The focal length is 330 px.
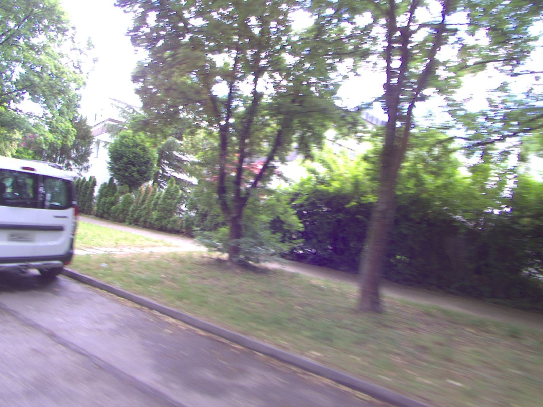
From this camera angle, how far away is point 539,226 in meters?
8.07

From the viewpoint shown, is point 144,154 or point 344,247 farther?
point 144,154

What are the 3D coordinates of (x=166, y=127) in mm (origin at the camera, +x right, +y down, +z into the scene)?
(-2781, -1936, 8915)

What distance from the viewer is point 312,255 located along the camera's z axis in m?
11.9

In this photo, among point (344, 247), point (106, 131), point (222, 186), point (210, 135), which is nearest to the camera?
point (222, 186)

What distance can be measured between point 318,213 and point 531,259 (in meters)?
5.64

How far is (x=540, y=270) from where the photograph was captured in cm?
827

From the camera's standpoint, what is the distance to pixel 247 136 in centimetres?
757

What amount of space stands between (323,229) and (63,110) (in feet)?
48.1

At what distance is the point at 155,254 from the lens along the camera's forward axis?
8016 mm

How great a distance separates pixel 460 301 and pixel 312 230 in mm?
4872

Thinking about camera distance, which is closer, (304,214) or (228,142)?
(228,142)

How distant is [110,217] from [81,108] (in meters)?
6.23

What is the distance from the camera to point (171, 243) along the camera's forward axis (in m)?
10.8

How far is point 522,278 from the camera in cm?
877

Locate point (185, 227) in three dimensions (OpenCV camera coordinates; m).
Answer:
(-3.53, 0.94, 13.62)

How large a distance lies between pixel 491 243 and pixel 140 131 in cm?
944

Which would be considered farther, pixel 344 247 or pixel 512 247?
pixel 344 247

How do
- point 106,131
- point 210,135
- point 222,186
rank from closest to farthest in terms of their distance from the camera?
1. point 222,186
2. point 210,135
3. point 106,131

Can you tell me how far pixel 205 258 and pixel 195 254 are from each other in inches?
23.8

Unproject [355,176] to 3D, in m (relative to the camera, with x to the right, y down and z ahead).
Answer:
(2.49, -0.76, 9.98)

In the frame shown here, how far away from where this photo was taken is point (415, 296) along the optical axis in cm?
797

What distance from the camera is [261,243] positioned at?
307 inches
